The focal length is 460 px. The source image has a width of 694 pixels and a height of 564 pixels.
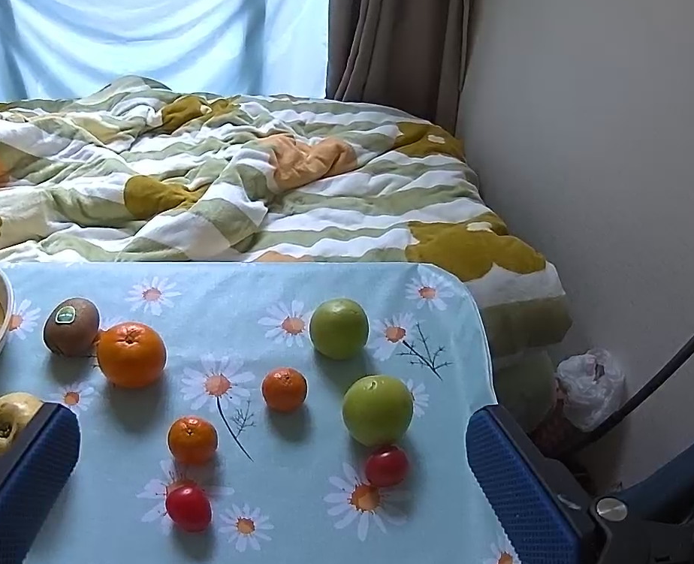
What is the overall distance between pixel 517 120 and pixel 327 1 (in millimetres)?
796

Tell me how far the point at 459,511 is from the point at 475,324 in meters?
0.183

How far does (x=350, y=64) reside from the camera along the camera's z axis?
1404 mm

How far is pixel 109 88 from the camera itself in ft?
3.953

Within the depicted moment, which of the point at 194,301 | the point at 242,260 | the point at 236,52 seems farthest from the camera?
the point at 236,52

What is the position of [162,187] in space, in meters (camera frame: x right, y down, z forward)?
(-0.351, -0.185, 0.827)

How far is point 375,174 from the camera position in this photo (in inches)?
40.45

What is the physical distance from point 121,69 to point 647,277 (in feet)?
5.429

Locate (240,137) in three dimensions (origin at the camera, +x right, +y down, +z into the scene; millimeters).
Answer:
(-253, -355, 1072)

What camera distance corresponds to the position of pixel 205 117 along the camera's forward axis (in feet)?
3.725

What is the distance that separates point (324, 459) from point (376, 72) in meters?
1.366

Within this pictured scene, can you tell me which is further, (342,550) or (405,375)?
(405,375)

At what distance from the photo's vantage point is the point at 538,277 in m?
0.661

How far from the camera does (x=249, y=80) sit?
4.969ft

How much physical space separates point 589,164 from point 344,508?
0.842m

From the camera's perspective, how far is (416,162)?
108.3 cm

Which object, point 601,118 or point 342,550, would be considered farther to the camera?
point 601,118

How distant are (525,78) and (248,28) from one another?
0.938m

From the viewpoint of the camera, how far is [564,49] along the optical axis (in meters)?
0.859

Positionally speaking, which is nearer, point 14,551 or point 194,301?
point 14,551

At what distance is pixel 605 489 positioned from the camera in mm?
743

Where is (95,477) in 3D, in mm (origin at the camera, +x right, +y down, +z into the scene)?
(-184, 150, 288)

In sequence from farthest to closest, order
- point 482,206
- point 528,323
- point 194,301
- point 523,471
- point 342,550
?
1. point 482,206
2. point 528,323
3. point 194,301
4. point 342,550
5. point 523,471
